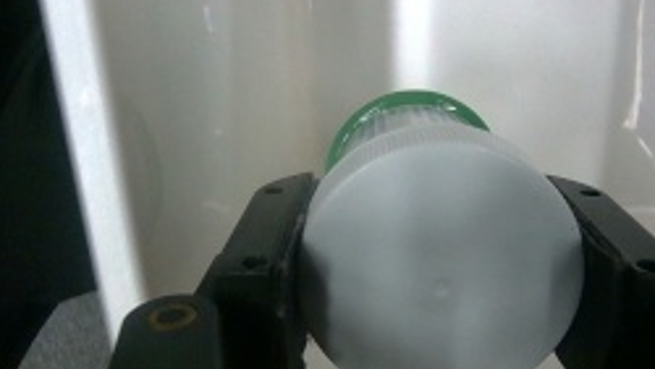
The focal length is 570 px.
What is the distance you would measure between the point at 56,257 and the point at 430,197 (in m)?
0.255

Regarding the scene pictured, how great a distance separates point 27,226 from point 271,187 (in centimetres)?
21.6

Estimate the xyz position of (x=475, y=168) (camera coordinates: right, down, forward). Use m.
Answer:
(0.020, -0.002, 0.077)

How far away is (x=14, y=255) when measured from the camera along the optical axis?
28.9cm

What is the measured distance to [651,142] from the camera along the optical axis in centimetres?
19.8

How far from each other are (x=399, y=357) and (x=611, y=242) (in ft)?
0.114

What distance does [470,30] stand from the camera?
19.5 centimetres

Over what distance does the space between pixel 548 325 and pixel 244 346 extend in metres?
0.044

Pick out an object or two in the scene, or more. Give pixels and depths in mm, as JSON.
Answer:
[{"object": "small white plastic bottle", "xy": [441, 281], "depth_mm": 80}]

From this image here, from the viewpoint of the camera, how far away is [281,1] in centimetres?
19.6

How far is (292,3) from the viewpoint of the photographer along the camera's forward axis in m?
0.198

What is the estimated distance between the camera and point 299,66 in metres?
0.205

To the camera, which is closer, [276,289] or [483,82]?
[276,289]

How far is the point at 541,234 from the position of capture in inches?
3.07

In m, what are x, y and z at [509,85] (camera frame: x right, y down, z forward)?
(0.065, -0.035, 0.199)

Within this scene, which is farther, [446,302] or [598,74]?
[598,74]

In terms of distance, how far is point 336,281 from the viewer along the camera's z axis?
8.2 cm
